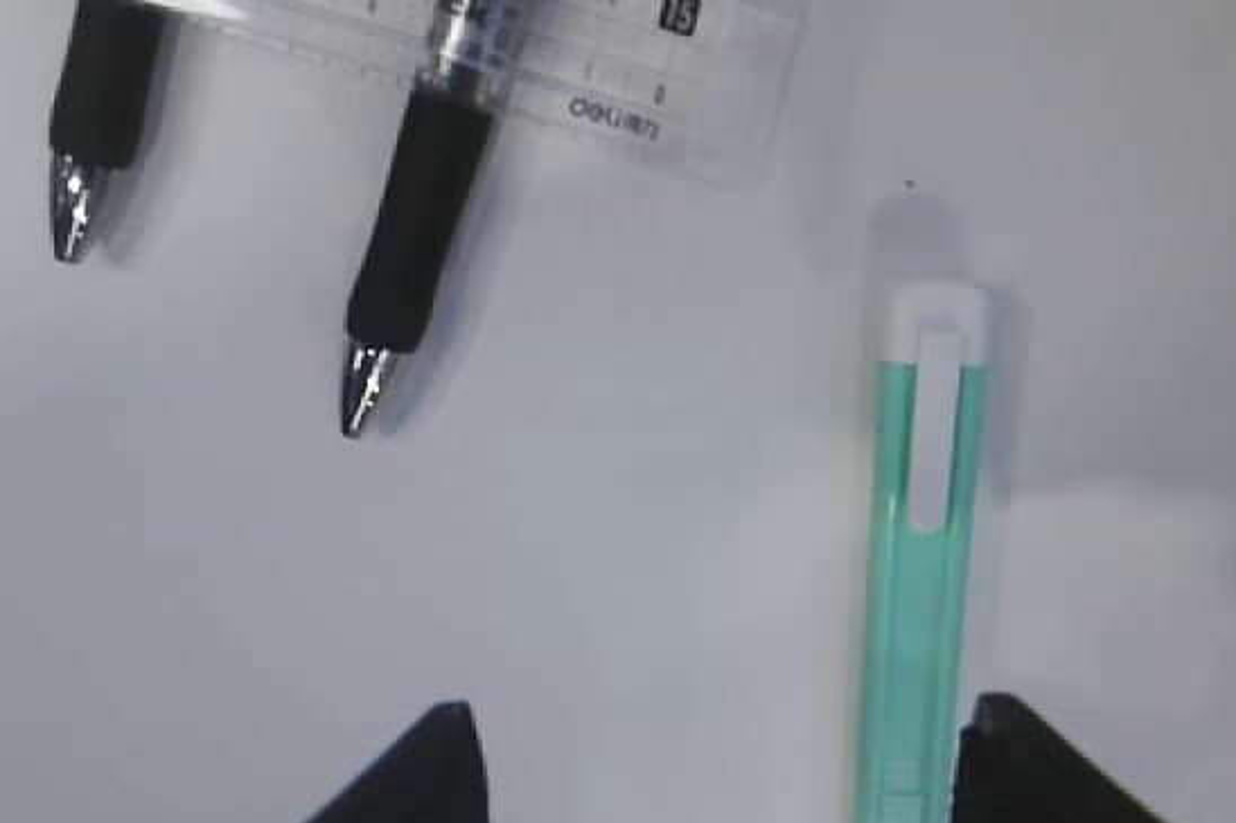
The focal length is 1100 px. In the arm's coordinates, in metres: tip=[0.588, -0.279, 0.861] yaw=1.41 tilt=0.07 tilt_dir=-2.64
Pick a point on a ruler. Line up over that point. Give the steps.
Ruler: pixel (680, 80)
Where the gripper would land: (725, 516)
Offset right in the picture ≈ -0.007 m
Offset up in the picture ≈ 0.066 m
Picture right, in the arm's axes = (cos(yaw), sin(yaw)) = (cos(1.41), sin(1.41)) = (0.160, 0.987)
Picture up, in the arm's axes = (-sin(yaw), cos(yaw)) = (-0.987, 0.160)
Move = offset right × picture right + offset up × picture up = -0.007 × (0.160, 0.987) + 0.066 × (-0.987, 0.160) = (-0.066, 0.004) m
Goal = tip + move = (0.588, -0.279) + (-0.066, 0.004) = (0.522, -0.275) m
Length of the move = √((-0.066)² + 0.004²) = 0.066 m
Lined up before the move (within 0.02 m)? 0.066 ≥ 0.02, so no
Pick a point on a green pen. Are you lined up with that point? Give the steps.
Green pen: pixel (934, 366)
Where the gripper would land: (725, 516)
Offset right in the picture ≈ 0.031 m
Offset up in the picture ≈ 0.027 m
Picture right, in the arm's axes = (cos(yaw), sin(yaw)) = (cos(1.41), sin(1.41)) = (0.160, 0.987)
Picture up, in the arm's axes = (-sin(yaw), cos(yaw)) = (-0.987, 0.160)
Move = offset right × picture right + offset up × picture up = 0.031 × (0.160, 0.987) + 0.027 × (-0.987, 0.160) = (-0.022, 0.035) m
Goal = tip + move = (0.588, -0.279) + (-0.022, 0.035) = (0.566, -0.244) m
Length of the move = √((-0.022)² + 0.035²) = 0.041 m
Lined up (within 0.02 m)? 0.041 ≥ 0.02, so no
